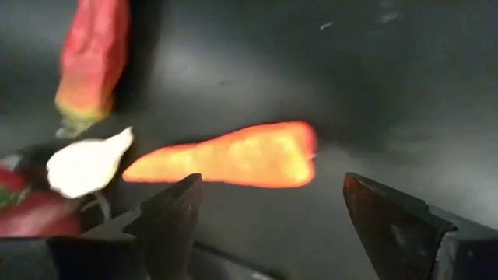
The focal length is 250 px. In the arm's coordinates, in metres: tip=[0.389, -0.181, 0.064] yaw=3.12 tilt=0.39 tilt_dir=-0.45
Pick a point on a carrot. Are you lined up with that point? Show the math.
Carrot: at (233, 159)
Where the gripper would land: (296, 161)
Offset right in the picture ≈ -0.039 m
Offset up in the picture ≈ -0.002 m
Picture right, in the arm's axes = (cos(yaw), sin(yaw)) = (cos(3.12), sin(3.12)) = (-1.000, 0.022)
Picture up, in the arm's axes = (-sin(yaw), cos(yaw)) = (-0.022, -1.000)
Move = offset right × picture right + offset up × picture up = -0.039 × (-1.000, 0.022) + (-0.002) × (-0.022, -1.000) = (0.039, 0.001) m
Goal = tip + move = (0.389, -0.181) + (0.039, 0.001) = (0.428, -0.180) m
Distance to move = √(0.039² + 0.001²) = 0.039 m
Lined up (within 0.02 m)? 0.039 ≥ 0.02, so no
